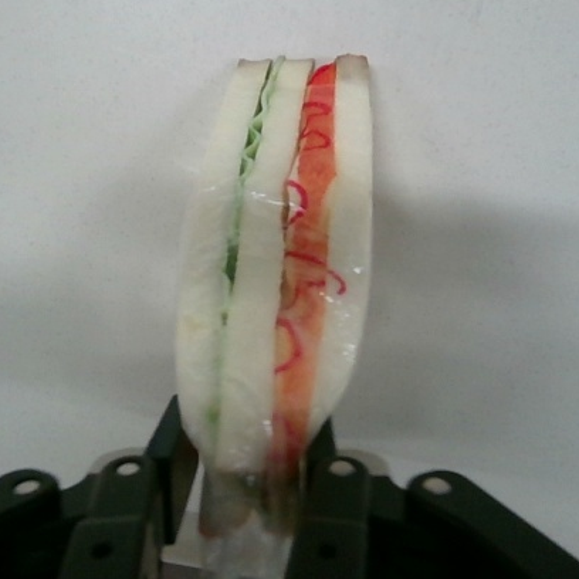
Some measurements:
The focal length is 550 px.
Q1. Quick sanity check: is the sandwich located at (277, 268) closer than 3 centimetres to the end effector tips? Return JSON.
A1. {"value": false}

Q2. lateral delta fingertips to the tray located at (7, 183)
(in centimeters) Return JSON. Count right as positive.
A2. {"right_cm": -9.7}

Q3. Work out how far the tray located at (7, 183) is from the camera's viewpoint. (in centimeters) Return JSON.
A3. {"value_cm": 21.1}

Q4. What vertical jog, in the end effector's frame, puts the fingertips in line with the tray located at (7, 183)? (in centimeters) Return JSON. Positive means down.
A4. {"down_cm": -6.8}

